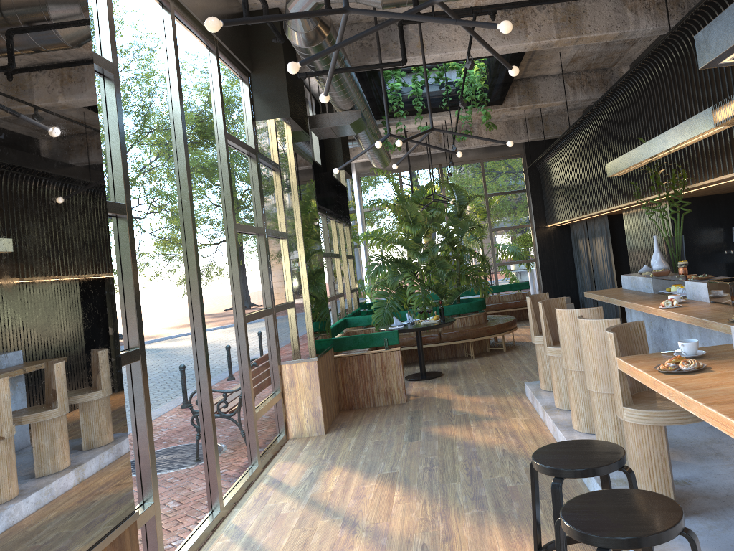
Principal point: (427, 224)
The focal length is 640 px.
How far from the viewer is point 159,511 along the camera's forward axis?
356 cm

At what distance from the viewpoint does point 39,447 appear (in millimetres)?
2015

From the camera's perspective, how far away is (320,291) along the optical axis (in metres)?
7.15

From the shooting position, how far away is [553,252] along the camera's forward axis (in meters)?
14.5

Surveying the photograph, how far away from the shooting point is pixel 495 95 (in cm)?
998

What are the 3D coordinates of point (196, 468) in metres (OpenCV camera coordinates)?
(-1.55, 1.64, 4.27)

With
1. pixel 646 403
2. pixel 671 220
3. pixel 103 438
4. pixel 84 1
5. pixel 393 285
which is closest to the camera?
pixel 103 438

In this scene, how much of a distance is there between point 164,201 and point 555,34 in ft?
16.2

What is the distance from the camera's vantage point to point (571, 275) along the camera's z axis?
14479 millimetres

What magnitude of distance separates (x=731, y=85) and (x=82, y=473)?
17.6 ft

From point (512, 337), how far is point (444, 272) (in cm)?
233

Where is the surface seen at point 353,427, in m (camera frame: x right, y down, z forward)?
(-0.76, 2.10, 6.58)

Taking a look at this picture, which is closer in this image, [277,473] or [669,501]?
[669,501]

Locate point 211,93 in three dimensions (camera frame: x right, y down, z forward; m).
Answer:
(-1.88, -1.14, 5.54)

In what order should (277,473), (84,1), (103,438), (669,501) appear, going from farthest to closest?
(277,473), (84,1), (103,438), (669,501)

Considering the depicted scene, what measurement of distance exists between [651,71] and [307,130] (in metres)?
3.96

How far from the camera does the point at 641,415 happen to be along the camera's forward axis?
11.0 feet

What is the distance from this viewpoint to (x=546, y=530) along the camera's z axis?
3684mm

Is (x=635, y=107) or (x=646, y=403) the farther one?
(x=635, y=107)

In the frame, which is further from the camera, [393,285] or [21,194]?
[393,285]

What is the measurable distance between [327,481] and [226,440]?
845 mm

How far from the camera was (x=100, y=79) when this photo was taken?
11.8ft

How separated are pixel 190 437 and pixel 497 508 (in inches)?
81.7
